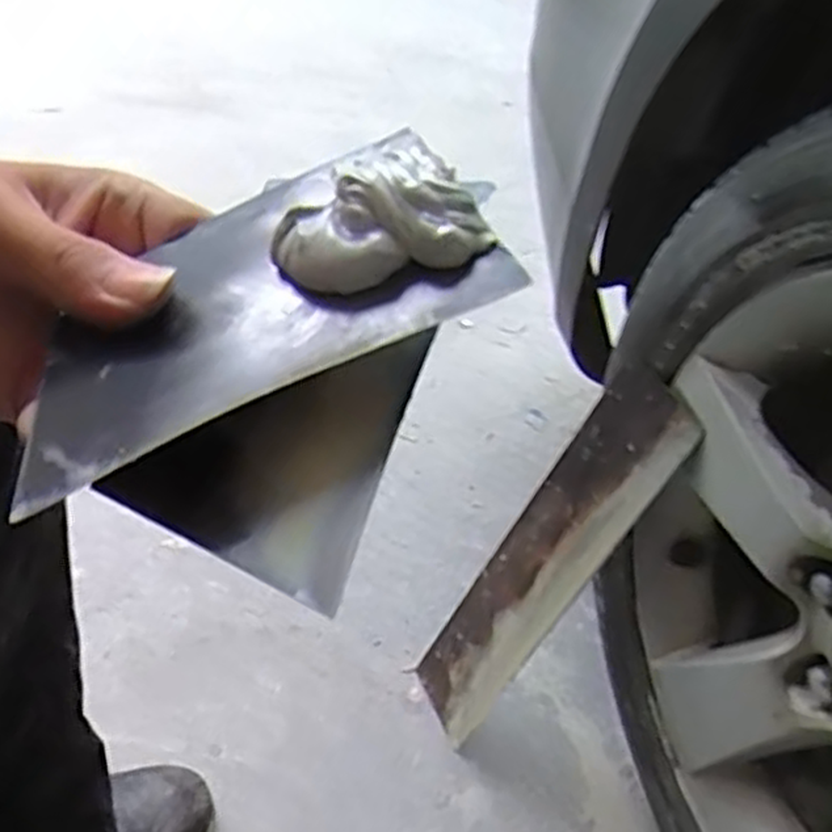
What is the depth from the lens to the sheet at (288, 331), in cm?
21.6
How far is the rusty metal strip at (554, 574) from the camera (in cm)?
68.6
